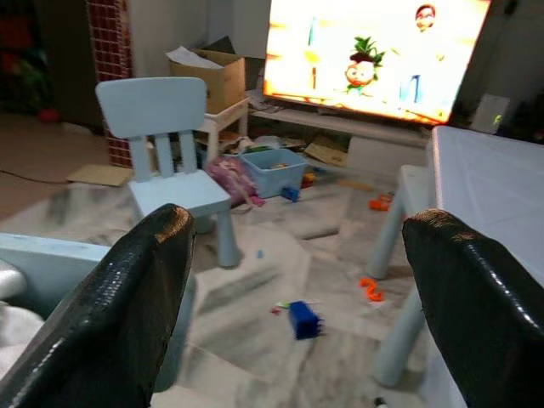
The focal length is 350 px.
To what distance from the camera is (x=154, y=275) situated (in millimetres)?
70

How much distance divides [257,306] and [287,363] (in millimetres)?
221

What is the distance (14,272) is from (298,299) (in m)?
0.94

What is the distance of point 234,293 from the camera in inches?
46.79

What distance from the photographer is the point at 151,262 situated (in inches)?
2.74

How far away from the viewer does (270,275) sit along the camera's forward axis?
128.3cm

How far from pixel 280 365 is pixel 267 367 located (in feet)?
0.12

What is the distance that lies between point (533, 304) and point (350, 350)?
109.0cm

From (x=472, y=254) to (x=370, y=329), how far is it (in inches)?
45.28

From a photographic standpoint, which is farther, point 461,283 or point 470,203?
point 470,203

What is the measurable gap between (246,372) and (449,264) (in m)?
1.00

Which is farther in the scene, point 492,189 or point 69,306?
point 492,189

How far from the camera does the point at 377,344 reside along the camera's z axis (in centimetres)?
106.4

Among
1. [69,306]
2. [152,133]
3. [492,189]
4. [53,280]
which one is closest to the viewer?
[69,306]

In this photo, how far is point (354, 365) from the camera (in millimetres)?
998

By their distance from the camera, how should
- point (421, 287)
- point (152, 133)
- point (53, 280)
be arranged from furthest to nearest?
point (152, 133), point (53, 280), point (421, 287)

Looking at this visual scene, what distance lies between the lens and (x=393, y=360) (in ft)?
2.97

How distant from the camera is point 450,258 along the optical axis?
0.08 m

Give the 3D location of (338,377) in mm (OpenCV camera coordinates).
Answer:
(189, 499, 963)

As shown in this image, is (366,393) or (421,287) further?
(366,393)

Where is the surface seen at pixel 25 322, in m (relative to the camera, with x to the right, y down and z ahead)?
(-0.231, 0.113, 0.318)

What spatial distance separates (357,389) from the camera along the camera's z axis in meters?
0.94

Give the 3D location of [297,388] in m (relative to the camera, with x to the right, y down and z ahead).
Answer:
(0.069, 0.511, 0.931)
